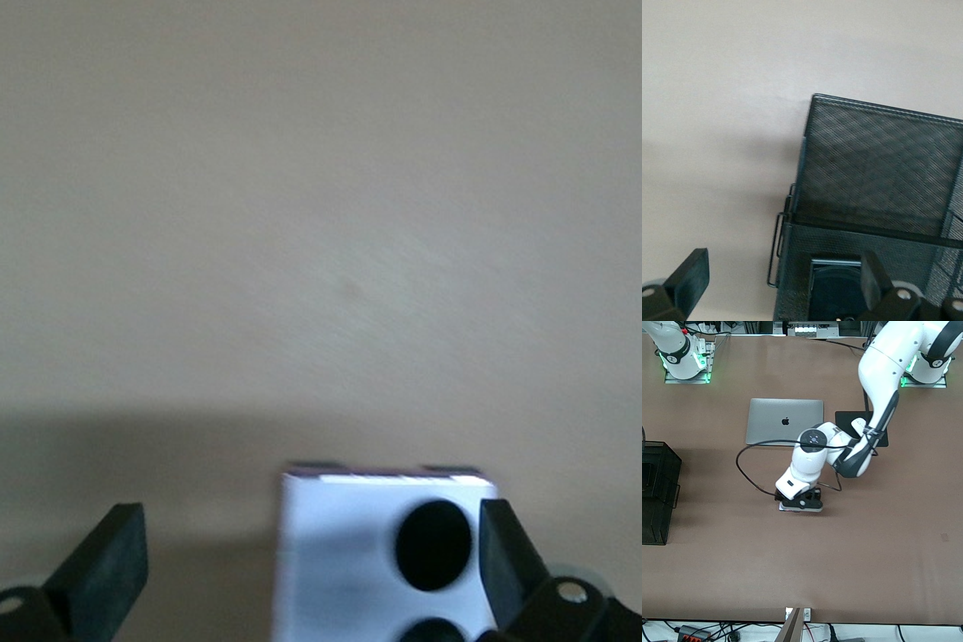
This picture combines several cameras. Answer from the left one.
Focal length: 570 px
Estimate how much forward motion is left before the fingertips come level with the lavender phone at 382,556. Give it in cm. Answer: approximately 3.7 cm
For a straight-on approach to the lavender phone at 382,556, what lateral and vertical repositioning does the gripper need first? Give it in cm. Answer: right: 2.2 cm, down: 3.5 cm
